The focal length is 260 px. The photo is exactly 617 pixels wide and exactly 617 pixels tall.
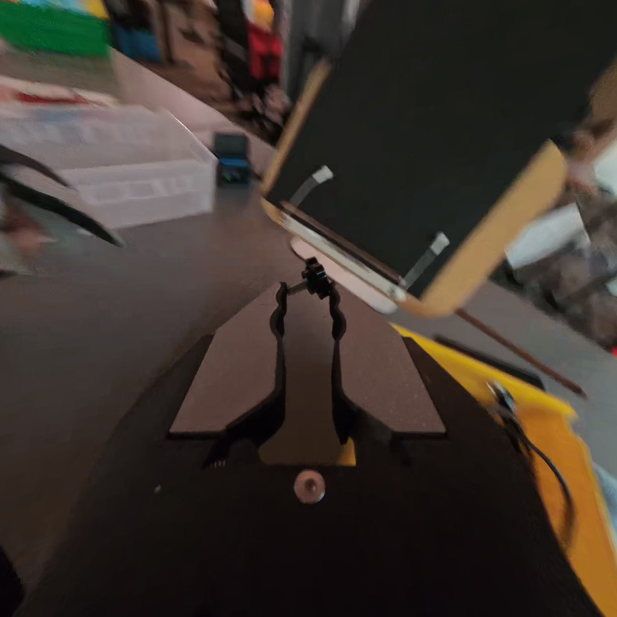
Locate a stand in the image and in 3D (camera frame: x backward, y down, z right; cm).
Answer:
(433,150), at (-31.9, -19.4, 15.5)

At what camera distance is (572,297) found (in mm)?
2110

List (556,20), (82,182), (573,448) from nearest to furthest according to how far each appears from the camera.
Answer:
(573,448) → (556,20) → (82,182)

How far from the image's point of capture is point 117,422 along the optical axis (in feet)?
0.864

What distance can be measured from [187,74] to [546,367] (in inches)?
181.97

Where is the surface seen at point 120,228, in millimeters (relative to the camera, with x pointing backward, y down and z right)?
(-425, -132, -309)

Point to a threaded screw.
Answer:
[312, 279]

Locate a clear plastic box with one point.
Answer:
(116, 167)

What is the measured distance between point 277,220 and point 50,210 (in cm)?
26.2

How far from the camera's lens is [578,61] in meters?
0.268

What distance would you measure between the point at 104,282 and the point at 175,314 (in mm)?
110

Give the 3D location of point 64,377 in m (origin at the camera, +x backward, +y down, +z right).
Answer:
(-0.277, 0.074, -0.261)

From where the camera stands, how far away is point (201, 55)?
400.1 cm

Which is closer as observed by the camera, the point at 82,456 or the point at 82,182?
the point at 82,456

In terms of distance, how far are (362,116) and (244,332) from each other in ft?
1.226

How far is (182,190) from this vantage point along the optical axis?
44.1cm

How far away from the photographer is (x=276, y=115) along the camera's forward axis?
293.4cm

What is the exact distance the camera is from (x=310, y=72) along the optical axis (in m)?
0.717

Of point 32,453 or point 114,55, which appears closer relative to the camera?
point 32,453

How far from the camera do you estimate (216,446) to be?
0.061 metres

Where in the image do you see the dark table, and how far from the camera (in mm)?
[134,300], 351 mm
